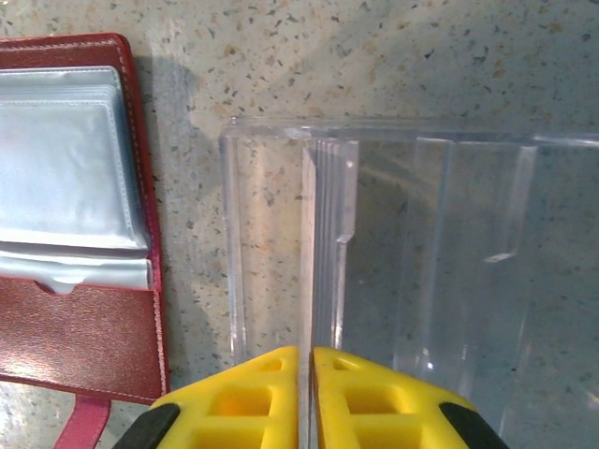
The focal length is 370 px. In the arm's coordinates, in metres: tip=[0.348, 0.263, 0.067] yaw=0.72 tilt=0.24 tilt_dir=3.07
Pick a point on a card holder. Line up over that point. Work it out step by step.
Card holder: at (90, 340)
Going straight down, the gripper lands at: (328, 279)
Error right in the picture ≈ -0.112 m
Error up in the picture ≈ -0.038 m
Picture right, in the arm's axes = (cos(yaw), sin(yaw)) = (cos(0.72), sin(0.72)) = (0.752, 0.659)
Picture up, in the arm's axes = (-sin(yaw), cos(yaw)) = (-0.659, 0.752)
Move = error right · picture right + error up · picture up = -0.112 · (0.752, 0.659) + (-0.038) · (-0.659, 0.752) = (-0.059, -0.102) m
Target = tip + move = (0.348, 0.263) + (-0.059, -0.102) = (0.289, 0.161) m
Distance to move = √((-0.059)² + (-0.102)²) = 0.118 m
Lined up already (within 0.02 m)? 0.118 ≥ 0.02, so no
